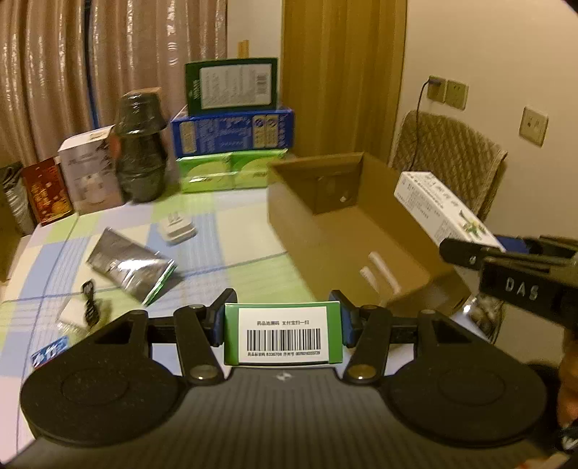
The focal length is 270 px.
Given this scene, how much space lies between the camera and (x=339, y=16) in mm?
636

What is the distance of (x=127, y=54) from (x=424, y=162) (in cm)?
149.8

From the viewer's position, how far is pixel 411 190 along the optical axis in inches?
8.67

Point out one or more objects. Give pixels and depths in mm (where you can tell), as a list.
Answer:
- silver foil pouch [130,267]: 362 mm
- dark wrapped jar [139,144]: 507 mm
- barcode label [282,334]: 110 mm
- white box [441,209]: 188 mm
- open cardboard box [325,220]
- checked tablecloth [224,253]: 457 mm

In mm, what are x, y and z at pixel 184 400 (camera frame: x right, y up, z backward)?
(-22, -38, -48)

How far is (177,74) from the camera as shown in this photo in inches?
46.85

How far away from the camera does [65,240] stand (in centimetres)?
45.4

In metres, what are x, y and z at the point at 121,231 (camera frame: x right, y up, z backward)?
(-0.342, -0.002, -0.495)

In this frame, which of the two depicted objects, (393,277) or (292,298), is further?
(393,277)

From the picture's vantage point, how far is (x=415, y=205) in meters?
0.219

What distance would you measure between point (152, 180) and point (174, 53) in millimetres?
1037

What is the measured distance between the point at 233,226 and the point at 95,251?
0.879 feet

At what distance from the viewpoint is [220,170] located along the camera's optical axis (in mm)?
600

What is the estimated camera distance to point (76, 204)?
511 millimetres

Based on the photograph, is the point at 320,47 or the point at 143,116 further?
the point at 320,47

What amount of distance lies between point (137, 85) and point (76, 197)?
0.993 metres

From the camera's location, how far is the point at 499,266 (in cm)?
11.3
